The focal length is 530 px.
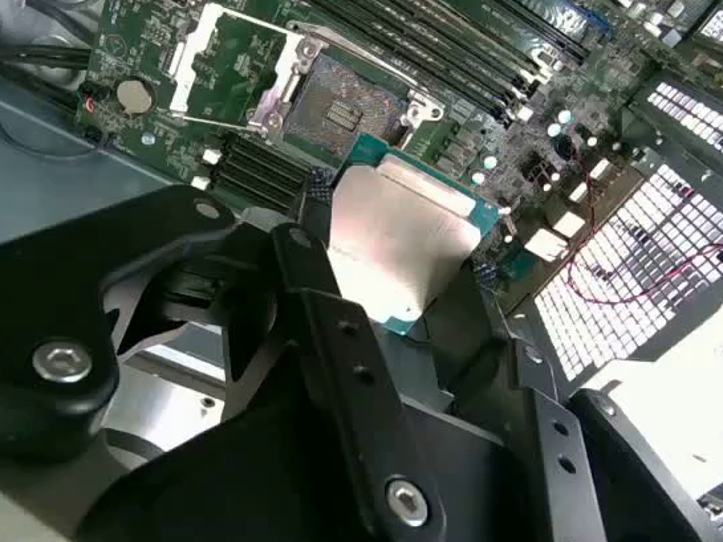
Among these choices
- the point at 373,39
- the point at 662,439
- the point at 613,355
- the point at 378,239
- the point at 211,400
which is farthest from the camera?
the point at 662,439

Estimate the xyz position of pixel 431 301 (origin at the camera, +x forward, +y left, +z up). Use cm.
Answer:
(15.5, -2.1, -0.9)

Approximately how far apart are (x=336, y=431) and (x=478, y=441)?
3.1 centimetres

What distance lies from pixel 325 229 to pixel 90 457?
0.241 feet

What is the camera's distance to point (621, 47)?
296 millimetres

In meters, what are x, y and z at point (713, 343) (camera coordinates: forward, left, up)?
(0.222, -0.148, -0.031)

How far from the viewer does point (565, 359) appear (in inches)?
11.77

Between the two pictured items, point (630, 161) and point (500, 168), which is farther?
point (500, 168)

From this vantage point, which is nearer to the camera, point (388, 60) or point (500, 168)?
point (388, 60)

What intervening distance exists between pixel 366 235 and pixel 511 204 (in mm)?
229

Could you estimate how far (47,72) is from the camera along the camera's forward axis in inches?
12.56

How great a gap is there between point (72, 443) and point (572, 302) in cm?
29.9

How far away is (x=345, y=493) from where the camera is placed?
0.202 feet

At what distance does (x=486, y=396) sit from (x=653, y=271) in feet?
0.66

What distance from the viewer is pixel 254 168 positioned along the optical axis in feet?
1.10

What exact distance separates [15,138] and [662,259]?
0.35 meters

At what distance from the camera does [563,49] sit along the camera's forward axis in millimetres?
293

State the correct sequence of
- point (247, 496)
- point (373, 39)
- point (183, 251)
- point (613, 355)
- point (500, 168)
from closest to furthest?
point (247, 496), point (183, 251), point (613, 355), point (373, 39), point (500, 168)

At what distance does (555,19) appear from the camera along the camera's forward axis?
286 mm

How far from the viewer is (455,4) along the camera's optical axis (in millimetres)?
283

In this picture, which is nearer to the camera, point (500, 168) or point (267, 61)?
point (267, 61)

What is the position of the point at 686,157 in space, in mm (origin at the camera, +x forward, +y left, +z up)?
(269, -165, 58)

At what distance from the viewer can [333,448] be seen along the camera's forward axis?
0.07 m
